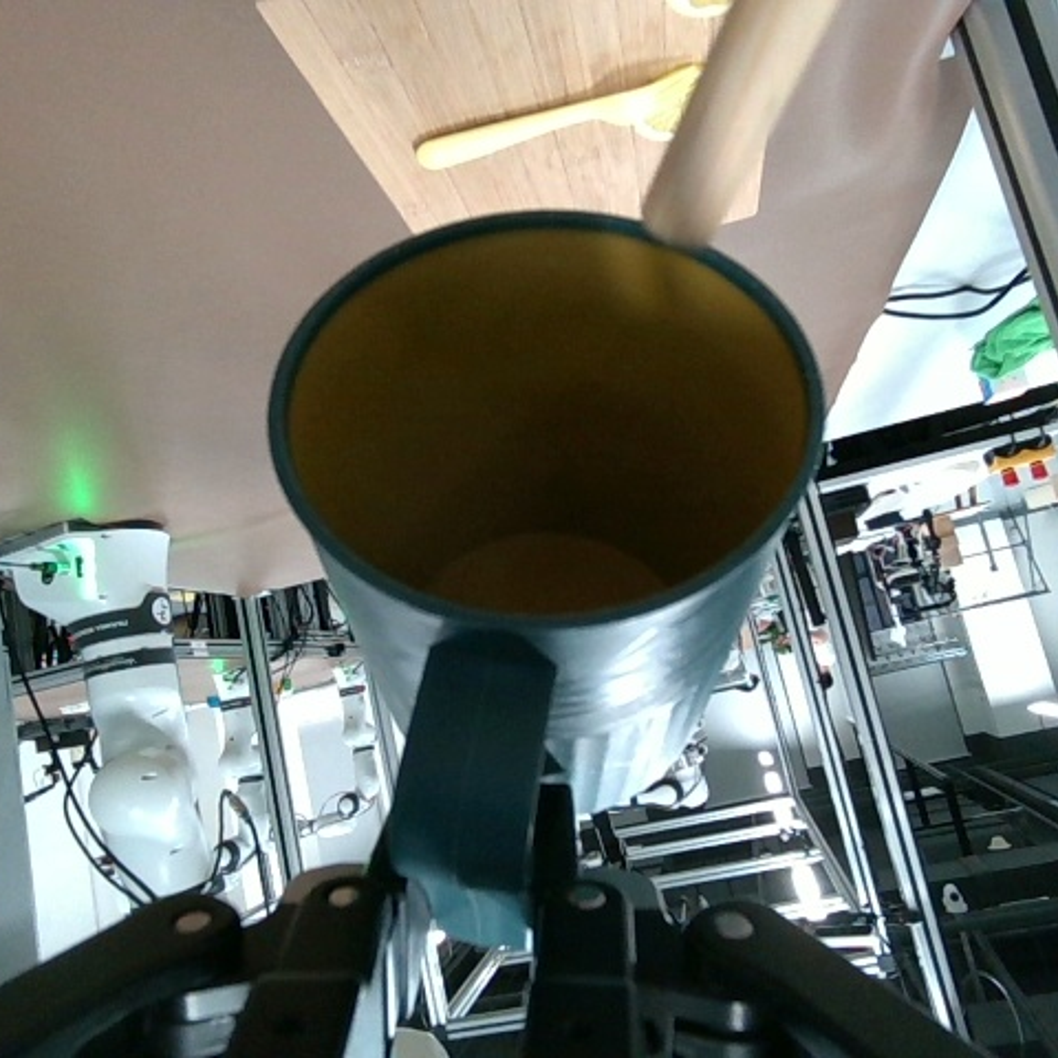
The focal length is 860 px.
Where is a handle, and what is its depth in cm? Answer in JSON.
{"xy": [768, 38], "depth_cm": 10.2}
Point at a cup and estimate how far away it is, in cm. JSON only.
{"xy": [547, 419], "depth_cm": 18.0}
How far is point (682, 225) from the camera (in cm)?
13.2
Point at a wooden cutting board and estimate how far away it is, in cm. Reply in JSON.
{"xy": [406, 71], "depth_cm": 42.0}
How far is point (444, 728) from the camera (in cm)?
10.7
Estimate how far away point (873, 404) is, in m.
1.402
